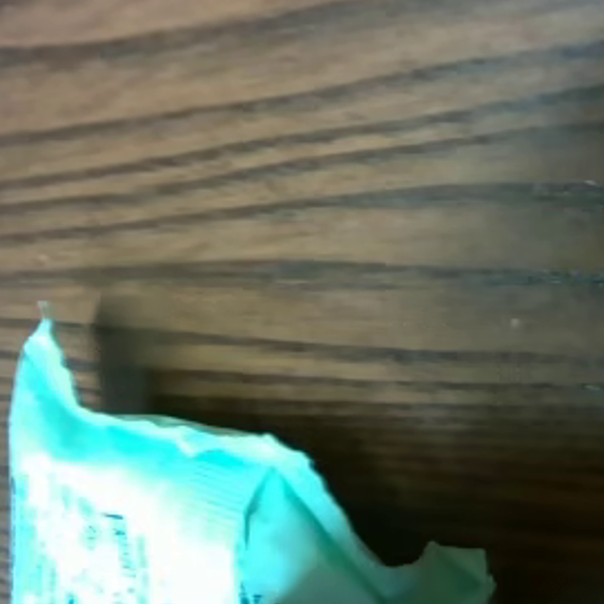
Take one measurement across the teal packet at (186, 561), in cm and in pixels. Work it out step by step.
True size ≈ 6.6 cm
Edge pixels: (11, 560), (483, 563)
Apparent size = √((483 − 11)² + (563 − 560)²) = 472 px
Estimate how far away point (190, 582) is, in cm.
9.2
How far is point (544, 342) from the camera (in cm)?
8.6
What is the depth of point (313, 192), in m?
0.09
